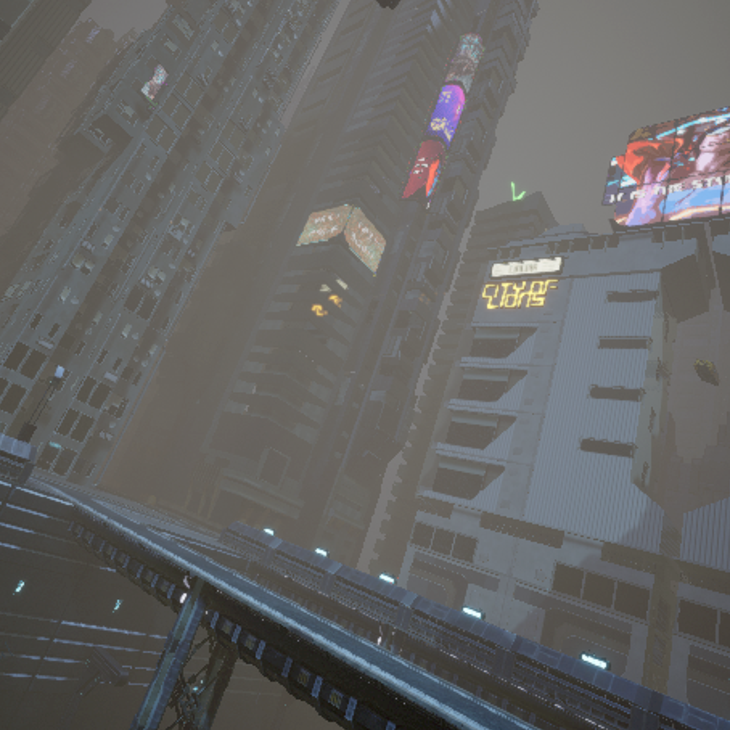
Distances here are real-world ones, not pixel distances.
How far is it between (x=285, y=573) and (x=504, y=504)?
28814mm

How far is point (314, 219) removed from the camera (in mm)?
73850

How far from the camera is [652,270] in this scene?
198 feet

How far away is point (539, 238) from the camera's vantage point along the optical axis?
247 ft

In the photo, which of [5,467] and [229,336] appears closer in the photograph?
[5,467]

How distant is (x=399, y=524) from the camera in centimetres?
7917

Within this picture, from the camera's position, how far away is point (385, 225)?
247 feet

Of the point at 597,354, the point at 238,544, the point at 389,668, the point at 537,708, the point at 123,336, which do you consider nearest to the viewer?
the point at 389,668

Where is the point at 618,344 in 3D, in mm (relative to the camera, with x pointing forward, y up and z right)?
(58887, 2303, 27430)

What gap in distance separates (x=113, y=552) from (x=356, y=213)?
56256 millimetres

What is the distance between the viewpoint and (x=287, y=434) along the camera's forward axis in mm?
61391

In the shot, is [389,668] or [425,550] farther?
[425,550]

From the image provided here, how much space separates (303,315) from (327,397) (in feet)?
36.5

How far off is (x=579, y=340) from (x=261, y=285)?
132 ft

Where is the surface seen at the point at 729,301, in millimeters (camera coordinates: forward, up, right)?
(63742, 7536, 42143)

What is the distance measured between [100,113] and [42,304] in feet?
63.9

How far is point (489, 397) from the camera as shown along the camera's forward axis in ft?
213

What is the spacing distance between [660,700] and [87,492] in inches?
1475

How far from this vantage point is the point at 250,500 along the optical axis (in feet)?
186

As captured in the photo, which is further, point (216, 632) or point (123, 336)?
point (123, 336)

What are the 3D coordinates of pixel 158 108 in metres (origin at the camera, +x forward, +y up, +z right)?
(45.71, 23.93, -19.31)

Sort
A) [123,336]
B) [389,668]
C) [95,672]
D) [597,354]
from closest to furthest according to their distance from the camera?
[389,668], [95,672], [123,336], [597,354]

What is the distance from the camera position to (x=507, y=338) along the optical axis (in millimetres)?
67429
